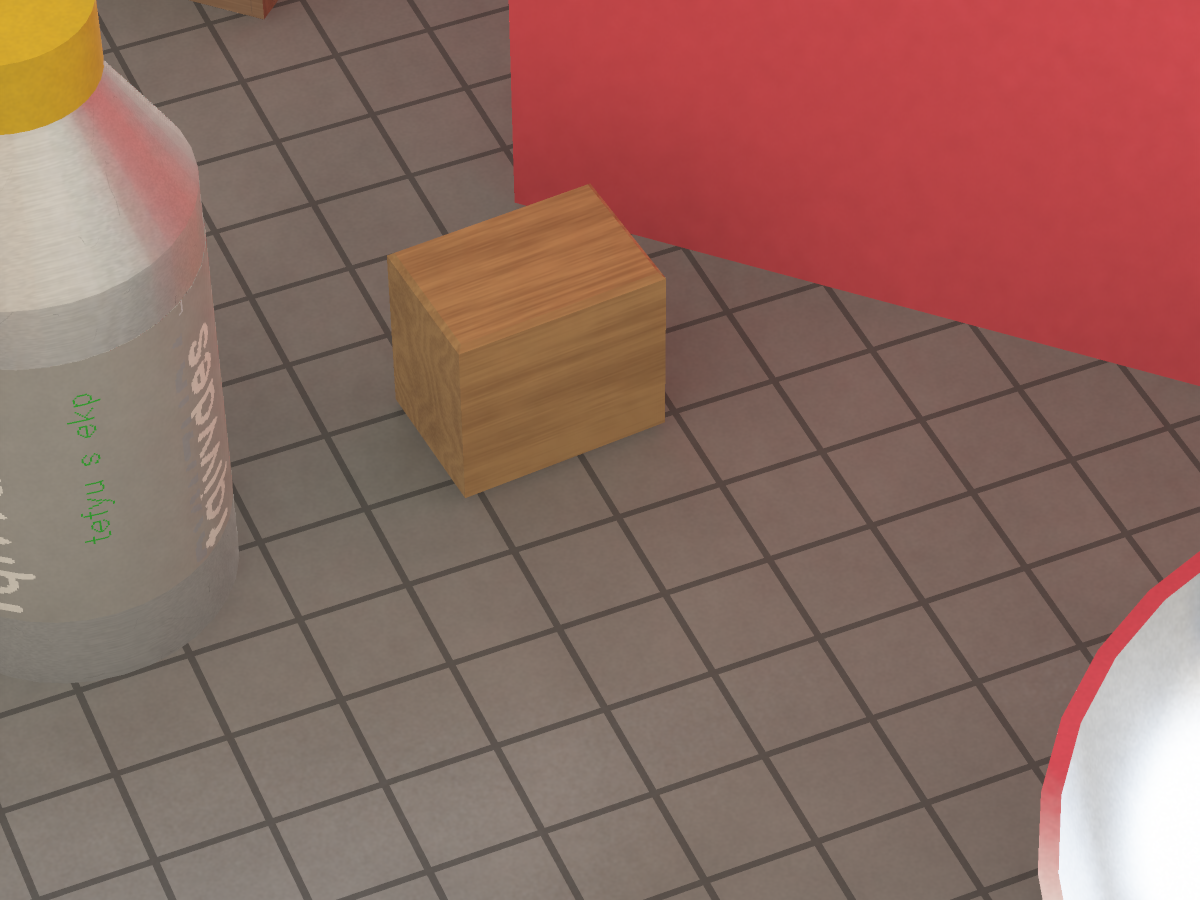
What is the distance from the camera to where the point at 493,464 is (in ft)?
2.118

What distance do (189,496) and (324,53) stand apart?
0.506 ft

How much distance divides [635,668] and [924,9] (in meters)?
0.121

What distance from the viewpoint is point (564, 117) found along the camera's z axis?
68.3 cm

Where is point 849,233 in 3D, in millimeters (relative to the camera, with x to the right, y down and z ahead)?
(45, -39, 675)

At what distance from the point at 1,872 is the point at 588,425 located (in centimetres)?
13.0

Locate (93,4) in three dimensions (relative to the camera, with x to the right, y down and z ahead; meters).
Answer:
(-0.074, -0.065, 0.552)

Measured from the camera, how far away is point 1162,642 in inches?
22.79

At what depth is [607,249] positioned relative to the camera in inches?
25.18

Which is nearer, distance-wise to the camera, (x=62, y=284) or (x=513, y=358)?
(x=62, y=284)

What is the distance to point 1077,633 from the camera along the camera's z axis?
2.055 feet

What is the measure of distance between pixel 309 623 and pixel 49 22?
0.411ft

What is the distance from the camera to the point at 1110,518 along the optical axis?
0.645 metres

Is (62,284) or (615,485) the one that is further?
(615,485)

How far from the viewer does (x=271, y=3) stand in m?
0.742

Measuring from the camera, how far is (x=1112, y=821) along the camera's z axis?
0.564 meters

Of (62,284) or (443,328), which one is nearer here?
(62,284)

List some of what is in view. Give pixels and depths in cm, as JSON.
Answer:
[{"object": "block", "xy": [528, 339], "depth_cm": 62.9}]
